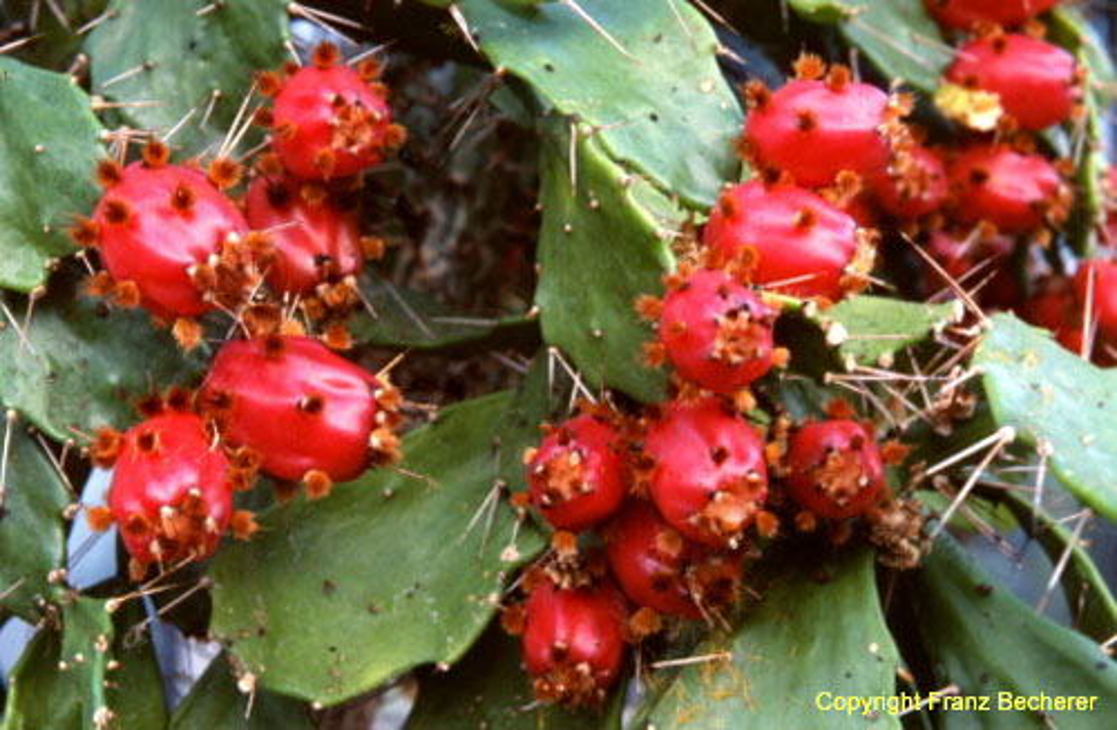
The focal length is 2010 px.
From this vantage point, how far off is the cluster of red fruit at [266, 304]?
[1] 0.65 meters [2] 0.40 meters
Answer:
[2] 0.40 meters
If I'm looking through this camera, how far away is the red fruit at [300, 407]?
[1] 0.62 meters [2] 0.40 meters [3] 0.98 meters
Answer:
[2] 0.40 meters
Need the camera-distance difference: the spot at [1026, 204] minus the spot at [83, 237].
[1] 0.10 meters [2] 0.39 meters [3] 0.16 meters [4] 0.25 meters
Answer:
[1] 0.10 meters
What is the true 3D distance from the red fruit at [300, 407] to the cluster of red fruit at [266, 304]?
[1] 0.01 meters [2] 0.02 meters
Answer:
[2] 0.02 meters
